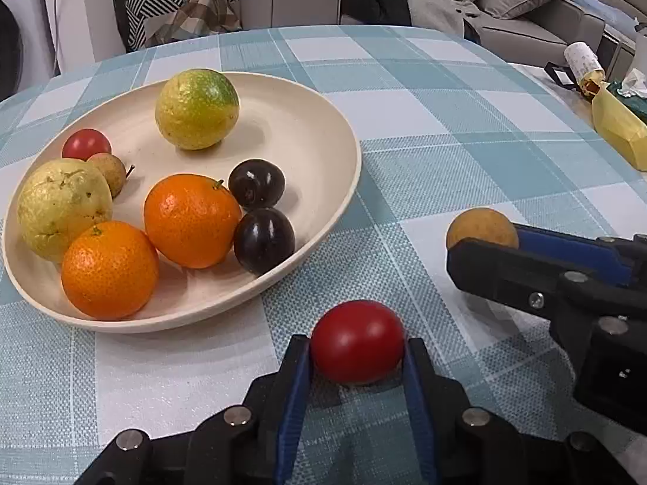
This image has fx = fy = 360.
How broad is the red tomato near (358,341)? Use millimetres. 30 millimetres
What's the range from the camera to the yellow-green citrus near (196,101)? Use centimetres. Estimated at 16.3 centimetres.
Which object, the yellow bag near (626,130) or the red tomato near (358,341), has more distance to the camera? The yellow bag is deeper.
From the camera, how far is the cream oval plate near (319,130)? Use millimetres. 200 millimetres, roughly.
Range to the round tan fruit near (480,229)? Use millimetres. I'd say 126 millimetres.
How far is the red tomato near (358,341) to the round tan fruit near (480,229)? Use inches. 2.3 inches
